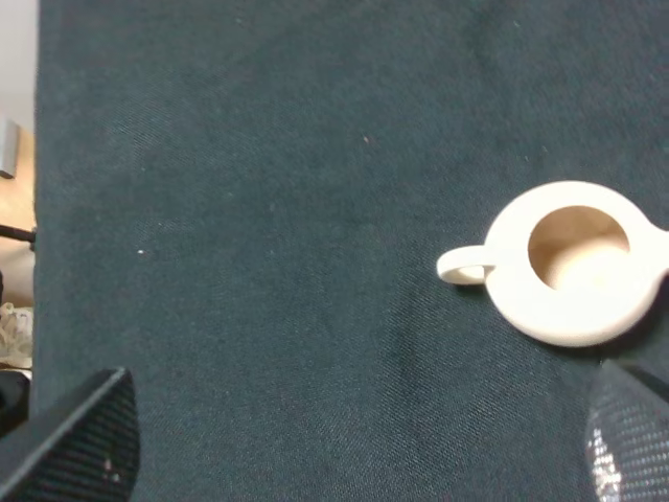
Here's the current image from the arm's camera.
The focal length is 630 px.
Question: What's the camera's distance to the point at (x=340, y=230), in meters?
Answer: Estimated at 0.382 m.

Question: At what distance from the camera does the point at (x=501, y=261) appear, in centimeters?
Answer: That's 32.0 cm.

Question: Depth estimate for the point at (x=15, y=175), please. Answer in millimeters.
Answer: It's roughly 1104 mm from the lens.

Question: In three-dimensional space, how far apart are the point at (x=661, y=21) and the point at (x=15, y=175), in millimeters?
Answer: 1036 mm

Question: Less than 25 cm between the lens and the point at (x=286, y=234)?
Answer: no

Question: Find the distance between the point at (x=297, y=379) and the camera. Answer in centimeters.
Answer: Close to 36.4 cm.

